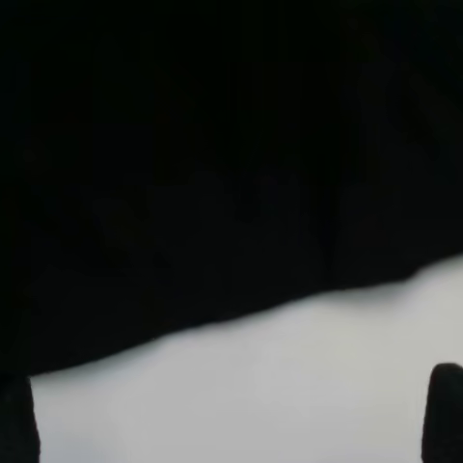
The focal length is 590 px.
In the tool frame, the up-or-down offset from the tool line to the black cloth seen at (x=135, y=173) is 26 mm up.
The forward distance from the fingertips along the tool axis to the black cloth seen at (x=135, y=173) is 60 mm.
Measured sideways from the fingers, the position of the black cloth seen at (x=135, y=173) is 24 mm left.
